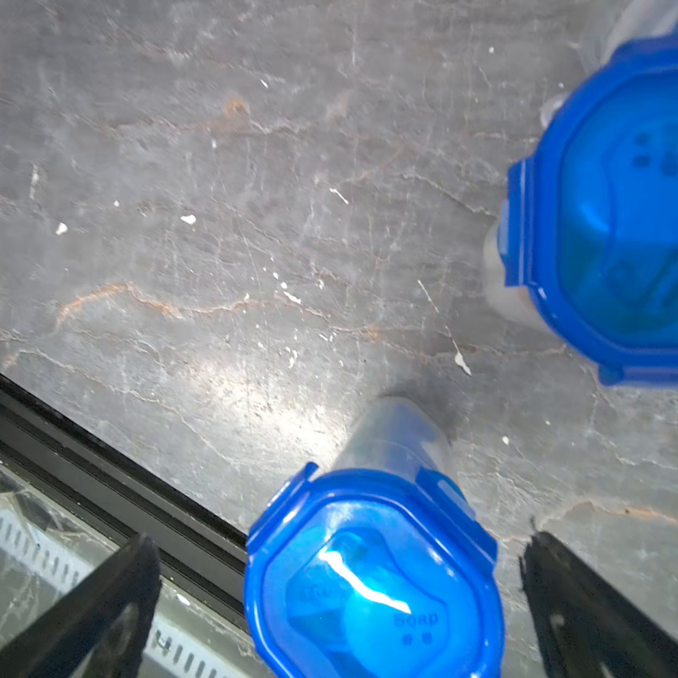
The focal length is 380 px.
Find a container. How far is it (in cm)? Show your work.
Location: (370, 587)
Edges: (248, 540), (491, 536)
Apparent size = sqrt((491 - 248)^2 + (540 - 536)^2) = 243 px
Physical size: about 8.0 cm
Depth = focal length * physical size / apparent size = 380 * 8.0 / 243 = 12.5 cm
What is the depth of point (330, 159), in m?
0.261
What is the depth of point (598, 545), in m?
0.243
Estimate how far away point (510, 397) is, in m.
0.247
